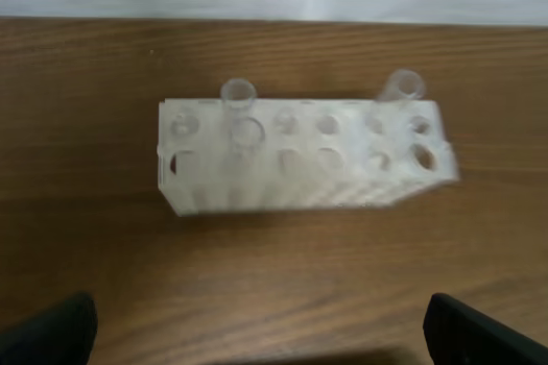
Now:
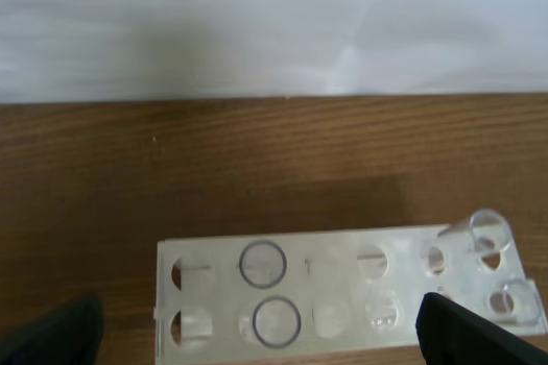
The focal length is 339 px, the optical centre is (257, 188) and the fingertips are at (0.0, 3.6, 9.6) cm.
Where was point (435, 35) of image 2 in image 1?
out of view
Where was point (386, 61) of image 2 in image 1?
out of view
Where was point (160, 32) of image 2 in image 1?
out of view
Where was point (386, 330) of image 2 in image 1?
[334, 172]
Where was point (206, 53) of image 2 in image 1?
out of view
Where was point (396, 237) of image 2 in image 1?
[346, 108]
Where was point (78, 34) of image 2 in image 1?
out of view
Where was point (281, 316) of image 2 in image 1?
[254, 157]
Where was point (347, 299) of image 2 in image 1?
[304, 150]
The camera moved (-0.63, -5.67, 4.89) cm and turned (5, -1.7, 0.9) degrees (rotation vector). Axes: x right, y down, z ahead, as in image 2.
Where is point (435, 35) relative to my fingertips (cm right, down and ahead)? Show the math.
Same point in image 1: out of view, so can't triangulate
Depth by eye: about 25.0 cm
Right of the camera: about 13.3 cm
Down from the camera: about -11.4 cm
From the fingertips = (right, down, depth) - fingertips = (13.3, -11.4, 25.0) - (0.0, 3.6, 9.6) = (13.3, -15.0, 15.4) cm
If I closed now, would that point be between the fingertips? no
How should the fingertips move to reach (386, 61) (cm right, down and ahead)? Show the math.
Same point in image 1: out of view, so can't triangulate
Depth by eye: about 27.0 cm
Right of the camera: about 10.3 cm
Down from the camera: about -10.3 cm
From the fingertips = (right, down, depth) - fingertips = (10.3, -10.3, 27.0) - (0.0, 3.6, 9.6) = (10.3, -13.9, 17.4) cm
If I closed now, would that point be between the fingertips? no
